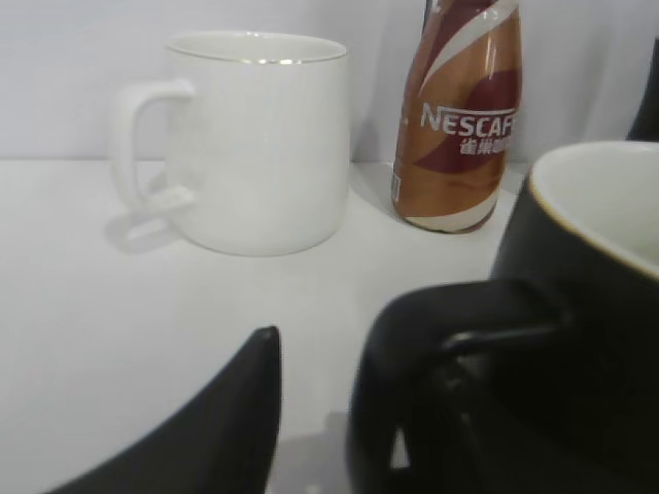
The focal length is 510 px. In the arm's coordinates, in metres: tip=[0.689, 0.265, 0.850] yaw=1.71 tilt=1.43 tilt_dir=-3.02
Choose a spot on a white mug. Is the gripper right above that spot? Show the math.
White mug: at (257, 164)
Spot straight below the gripper: (329, 471)
Offset right in the image ~ -0.034 m
Offset up in the image ~ 0.110 m
Image right, in the arm's axes = (cos(yaw), sin(yaw)) = (cos(1.71), sin(1.71)) = (-0.139, 0.990)
Image up, in the arm's axes = (-sin(yaw), cos(yaw)) = (-0.990, -0.139)
Move = offset right * image right + offset up * image up = -0.034 * (-0.139, 0.990) + 0.110 * (-0.990, -0.139) = (-0.104, -0.049) m
New position = tip + move = (0.689, 0.265) + (-0.104, -0.049) = (0.585, 0.216) m
Length of the move = sqrt((-0.104)**2 + (-0.049)**2) = 0.115 m
Lined up (within 0.02 m)? 0.115 >= 0.02, so no
